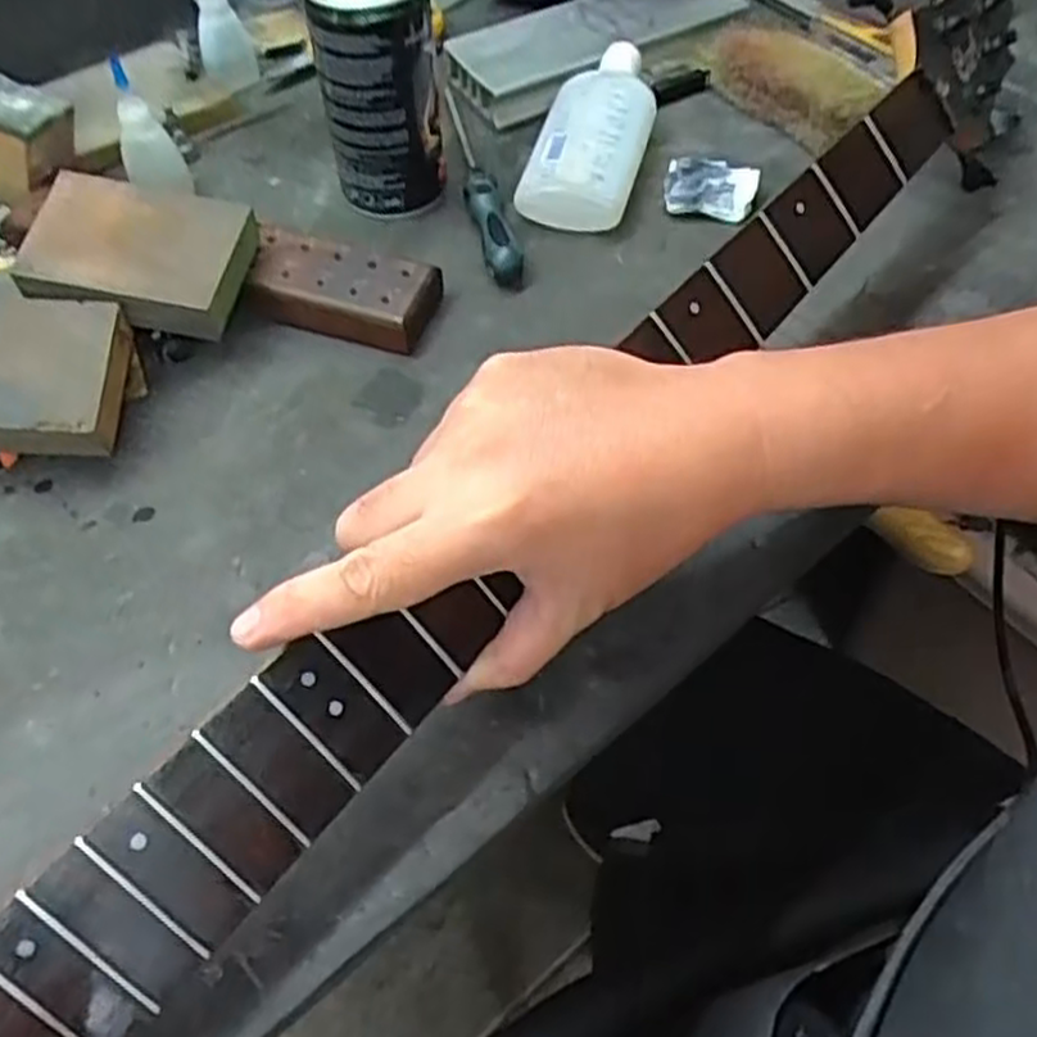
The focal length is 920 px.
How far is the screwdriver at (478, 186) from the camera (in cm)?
55.3
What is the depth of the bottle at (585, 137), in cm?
55.2
